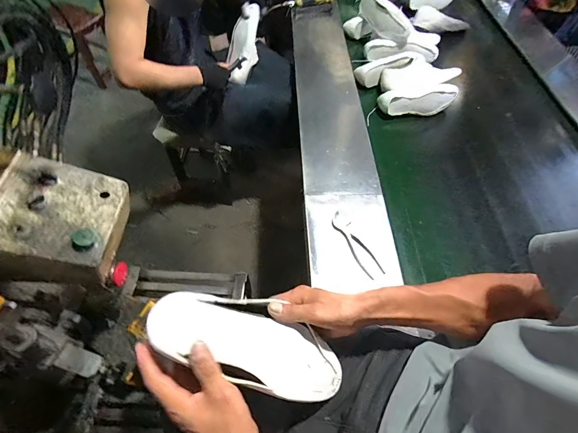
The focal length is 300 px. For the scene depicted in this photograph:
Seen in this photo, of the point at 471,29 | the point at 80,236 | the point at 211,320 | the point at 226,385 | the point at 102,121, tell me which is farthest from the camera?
the point at 102,121

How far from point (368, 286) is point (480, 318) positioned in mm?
348

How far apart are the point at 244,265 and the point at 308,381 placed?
1165 millimetres

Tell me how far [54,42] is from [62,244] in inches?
19.78

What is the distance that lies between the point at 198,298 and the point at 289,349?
0.464 feet

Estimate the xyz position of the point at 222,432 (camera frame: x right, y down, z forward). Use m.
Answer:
(-0.070, 0.228, 0.321)

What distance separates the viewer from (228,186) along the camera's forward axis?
158.0 cm

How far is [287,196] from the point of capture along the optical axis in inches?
61.02

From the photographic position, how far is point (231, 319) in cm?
39.2

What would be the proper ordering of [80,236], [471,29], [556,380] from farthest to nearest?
[471,29] > [80,236] > [556,380]

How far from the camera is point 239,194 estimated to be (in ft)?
5.32

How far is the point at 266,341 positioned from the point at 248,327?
0.03 m

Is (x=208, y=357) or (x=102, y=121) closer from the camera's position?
(x=208, y=357)

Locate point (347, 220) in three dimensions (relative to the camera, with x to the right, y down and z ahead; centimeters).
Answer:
(15.5, 1.0, 79.7)

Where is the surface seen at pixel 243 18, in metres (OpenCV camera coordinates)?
(-0.173, -0.750, 1.150)

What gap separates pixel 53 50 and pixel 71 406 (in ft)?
3.28

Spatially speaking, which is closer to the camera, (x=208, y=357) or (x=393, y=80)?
(x=208, y=357)

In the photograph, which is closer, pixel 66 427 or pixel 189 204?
pixel 66 427

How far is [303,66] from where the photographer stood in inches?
43.09

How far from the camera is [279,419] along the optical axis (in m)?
0.45

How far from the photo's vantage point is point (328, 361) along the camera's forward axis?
1.459ft

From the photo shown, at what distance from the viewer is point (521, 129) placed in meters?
1.06

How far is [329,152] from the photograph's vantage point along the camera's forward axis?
0.93 m
